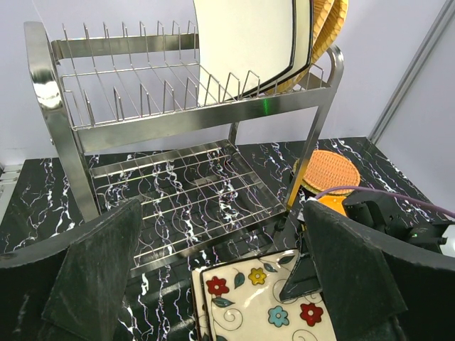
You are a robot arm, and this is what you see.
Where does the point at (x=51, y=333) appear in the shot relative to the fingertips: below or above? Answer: The point at (x=51, y=333) appears below the fingertips in the shot.
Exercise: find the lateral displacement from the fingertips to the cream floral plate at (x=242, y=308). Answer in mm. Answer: 27mm right, more or less.
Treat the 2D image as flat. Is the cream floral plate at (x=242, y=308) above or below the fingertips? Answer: In the 2D image, the cream floral plate at (x=242, y=308) is below the fingertips.
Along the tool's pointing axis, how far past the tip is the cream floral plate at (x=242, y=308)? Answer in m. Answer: Roughly 0.056m ahead of the tips.
